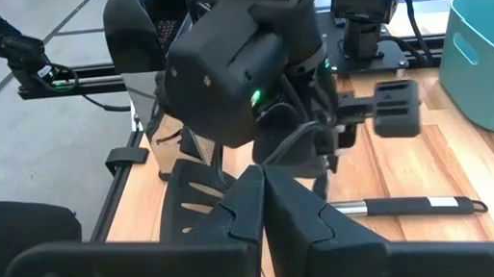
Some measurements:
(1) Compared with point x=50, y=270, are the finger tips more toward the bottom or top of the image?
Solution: The finger tips are nearer the top of the image than point x=50, y=270.
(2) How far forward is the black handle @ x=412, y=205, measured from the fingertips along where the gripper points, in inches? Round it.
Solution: Around 7in forward.
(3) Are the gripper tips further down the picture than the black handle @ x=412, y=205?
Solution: No.
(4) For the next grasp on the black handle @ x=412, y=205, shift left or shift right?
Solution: The black handle @ x=412, y=205? right.
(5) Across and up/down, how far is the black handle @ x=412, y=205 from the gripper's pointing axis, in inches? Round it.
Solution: Shift 7in right and 6in down.
